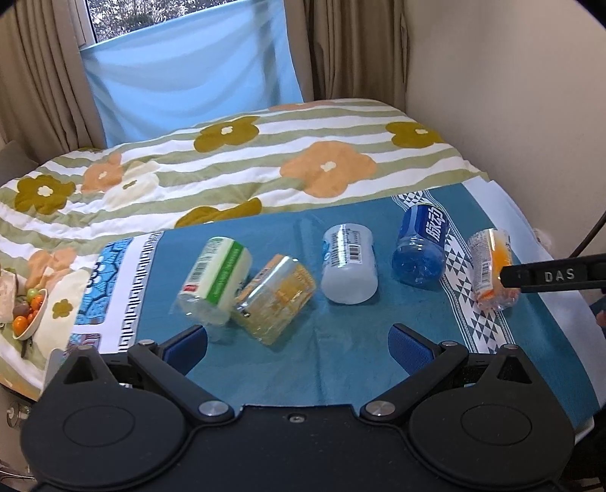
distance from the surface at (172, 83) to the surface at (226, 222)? Approximately 49.1 inches.
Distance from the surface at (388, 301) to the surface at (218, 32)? ~57.7 inches
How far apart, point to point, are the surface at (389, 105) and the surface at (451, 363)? I get 59.0 inches.
